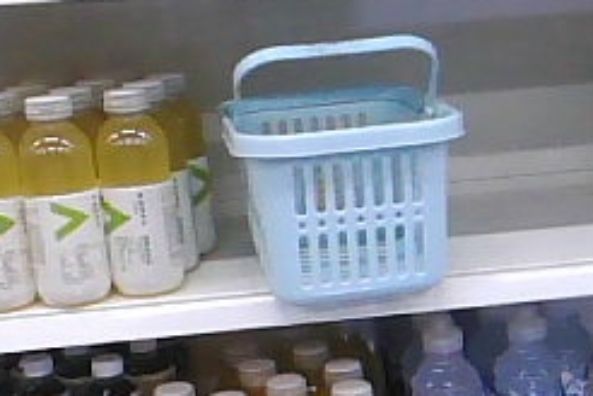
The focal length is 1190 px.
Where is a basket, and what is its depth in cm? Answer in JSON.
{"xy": [345, 162], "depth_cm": 96.8}
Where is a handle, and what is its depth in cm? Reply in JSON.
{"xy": [394, 42], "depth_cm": 97.5}
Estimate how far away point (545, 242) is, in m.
1.161
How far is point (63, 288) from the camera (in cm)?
104.5
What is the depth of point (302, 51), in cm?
96.2
